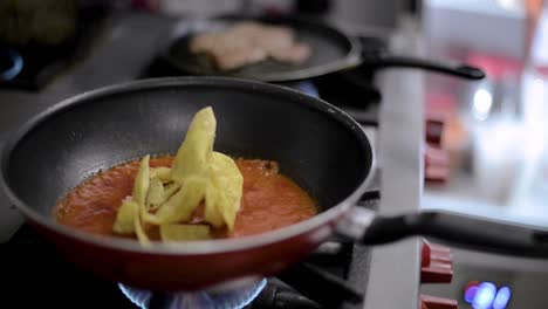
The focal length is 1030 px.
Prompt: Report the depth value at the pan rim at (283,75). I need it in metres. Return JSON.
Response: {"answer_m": 1.193}

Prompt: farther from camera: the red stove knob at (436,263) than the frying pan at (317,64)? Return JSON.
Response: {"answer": false}

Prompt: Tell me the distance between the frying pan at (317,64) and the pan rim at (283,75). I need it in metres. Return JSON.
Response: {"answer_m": 0.136}

